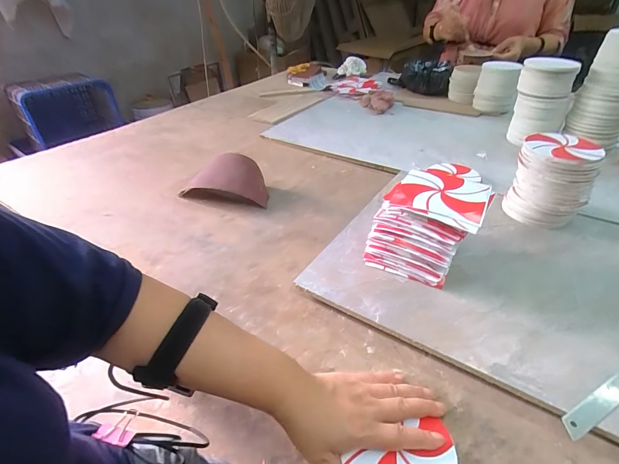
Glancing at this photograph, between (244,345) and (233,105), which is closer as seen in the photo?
(244,345)

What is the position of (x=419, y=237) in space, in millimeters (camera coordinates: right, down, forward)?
(134, 7, 414)

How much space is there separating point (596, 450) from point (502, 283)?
19.2 centimetres

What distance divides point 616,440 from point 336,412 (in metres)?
0.25

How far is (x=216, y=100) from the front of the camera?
117.6 cm

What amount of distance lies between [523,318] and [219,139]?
782 mm

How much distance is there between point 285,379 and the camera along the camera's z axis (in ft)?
0.98

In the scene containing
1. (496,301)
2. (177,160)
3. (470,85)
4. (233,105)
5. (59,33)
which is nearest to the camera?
(496,301)

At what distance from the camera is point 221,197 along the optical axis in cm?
63.7

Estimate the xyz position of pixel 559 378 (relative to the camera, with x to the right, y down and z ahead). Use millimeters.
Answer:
(248, 145, 335)

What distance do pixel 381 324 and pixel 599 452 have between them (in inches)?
8.44

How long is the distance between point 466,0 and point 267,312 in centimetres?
138.0

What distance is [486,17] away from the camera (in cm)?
119.0

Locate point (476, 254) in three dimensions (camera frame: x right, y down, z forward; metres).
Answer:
(0.241, 0.032, 0.487)

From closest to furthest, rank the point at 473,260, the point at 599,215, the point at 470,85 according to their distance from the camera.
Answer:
the point at 473,260
the point at 599,215
the point at 470,85

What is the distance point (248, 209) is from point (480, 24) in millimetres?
1149

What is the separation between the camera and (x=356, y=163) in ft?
2.51

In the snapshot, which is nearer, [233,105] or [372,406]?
[372,406]

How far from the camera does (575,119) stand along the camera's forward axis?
2.374 ft

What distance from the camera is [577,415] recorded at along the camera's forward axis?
1.006 feet

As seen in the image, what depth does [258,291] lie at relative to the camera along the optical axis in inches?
18.05

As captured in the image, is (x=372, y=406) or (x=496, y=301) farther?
(x=496, y=301)

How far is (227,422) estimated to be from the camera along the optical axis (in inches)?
37.50
